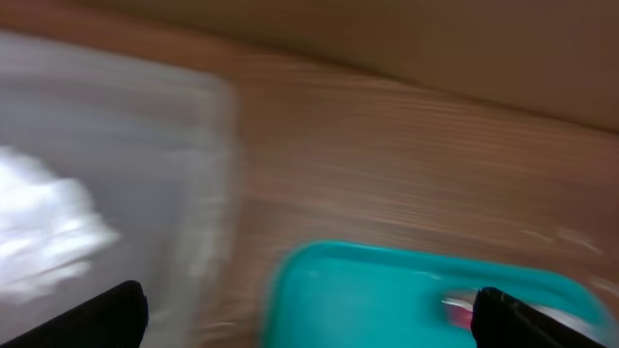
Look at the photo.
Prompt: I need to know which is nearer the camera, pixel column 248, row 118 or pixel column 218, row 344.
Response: pixel column 218, row 344

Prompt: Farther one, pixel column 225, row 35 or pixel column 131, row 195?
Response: pixel column 225, row 35

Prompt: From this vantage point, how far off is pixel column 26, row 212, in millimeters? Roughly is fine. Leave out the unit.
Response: 260

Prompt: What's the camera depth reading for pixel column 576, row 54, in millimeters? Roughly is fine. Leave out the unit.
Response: 301

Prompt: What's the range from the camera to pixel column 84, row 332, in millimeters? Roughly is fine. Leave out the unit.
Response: 69

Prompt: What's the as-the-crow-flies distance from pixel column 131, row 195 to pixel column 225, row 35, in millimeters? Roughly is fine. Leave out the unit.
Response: 194

